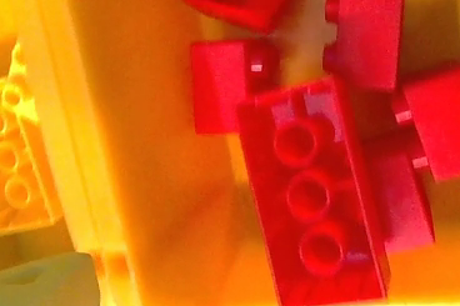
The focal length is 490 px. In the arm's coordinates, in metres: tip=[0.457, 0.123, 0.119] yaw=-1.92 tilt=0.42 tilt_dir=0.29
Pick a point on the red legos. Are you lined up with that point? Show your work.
Red legos: at (313, 190)
Going straight down, the gripper lands at: (327, 196)
Gap right in the picture: about -0.004 m
Gap up in the picture: about 0.001 m
Picture right, in the arm's axes = (cos(yaw), sin(yaw)) = (cos(-1.92), sin(-1.92)) = (-0.342, -0.940)
Picture up, in the arm's axes = (-sin(yaw), cos(yaw)) = (0.940, -0.342)
Move = gap right * picture right + gap up * picture up = -0.004 * (-0.342, -0.940) + 0.001 * (0.940, -0.342) = (0.002, 0.003) m
New position = tip + move = (0.457, 0.123) + (0.002, 0.003) = (0.459, 0.126) m
Length of the move = sqrt(0.002^2 + 0.003^2) = 0.004 m
Lined up (within 0.02 m)? 0.004 < 0.02, so yes
